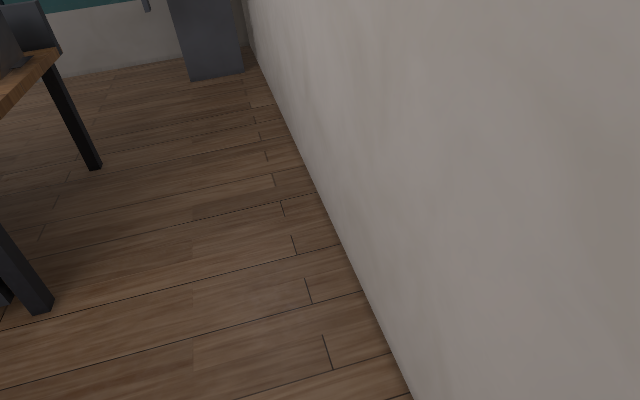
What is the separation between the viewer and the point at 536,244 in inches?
19.26

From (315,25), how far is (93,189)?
174.2cm

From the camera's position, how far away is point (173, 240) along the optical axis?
6.307 ft

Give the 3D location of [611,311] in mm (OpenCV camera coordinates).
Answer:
(285, 109, 401)

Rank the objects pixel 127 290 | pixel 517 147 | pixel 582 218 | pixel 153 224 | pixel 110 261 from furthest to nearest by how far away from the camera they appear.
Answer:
pixel 153 224 > pixel 110 261 > pixel 127 290 > pixel 517 147 > pixel 582 218

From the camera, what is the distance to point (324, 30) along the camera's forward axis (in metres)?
1.23

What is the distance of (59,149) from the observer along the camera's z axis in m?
2.86

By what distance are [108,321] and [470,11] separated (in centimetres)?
161.2

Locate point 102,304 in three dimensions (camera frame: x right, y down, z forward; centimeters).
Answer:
(-87.0, 41.8, 164.2)

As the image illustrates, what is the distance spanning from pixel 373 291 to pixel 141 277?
3.289 ft

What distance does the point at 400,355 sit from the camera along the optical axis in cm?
124.3

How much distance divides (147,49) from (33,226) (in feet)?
9.12

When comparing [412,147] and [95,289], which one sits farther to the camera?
[95,289]

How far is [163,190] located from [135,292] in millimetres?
756

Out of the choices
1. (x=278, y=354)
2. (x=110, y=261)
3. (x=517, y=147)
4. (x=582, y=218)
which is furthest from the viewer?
(x=110, y=261)

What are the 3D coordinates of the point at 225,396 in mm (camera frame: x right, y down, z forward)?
(-294, 612, 1277)

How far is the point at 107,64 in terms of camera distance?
4281mm

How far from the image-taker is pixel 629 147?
341 mm

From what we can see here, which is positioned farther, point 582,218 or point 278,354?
point 278,354

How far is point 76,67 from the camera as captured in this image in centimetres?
422.4

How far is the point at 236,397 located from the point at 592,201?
1.19 metres

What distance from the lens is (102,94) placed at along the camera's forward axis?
3.71 m

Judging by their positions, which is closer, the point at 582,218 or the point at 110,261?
the point at 582,218
